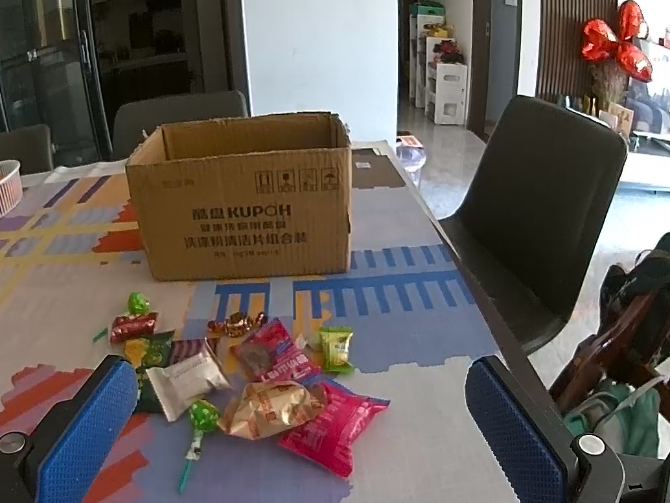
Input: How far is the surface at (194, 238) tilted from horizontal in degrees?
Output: 86
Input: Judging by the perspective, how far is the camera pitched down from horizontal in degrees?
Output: 33
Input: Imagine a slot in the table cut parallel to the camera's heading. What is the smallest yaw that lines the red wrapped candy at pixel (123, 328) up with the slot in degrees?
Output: 70
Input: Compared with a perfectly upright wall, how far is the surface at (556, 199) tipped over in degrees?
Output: 17
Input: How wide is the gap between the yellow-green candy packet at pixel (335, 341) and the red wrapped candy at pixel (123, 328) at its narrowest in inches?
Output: 6.4
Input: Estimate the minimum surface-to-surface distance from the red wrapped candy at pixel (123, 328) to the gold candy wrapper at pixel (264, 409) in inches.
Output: 5.2
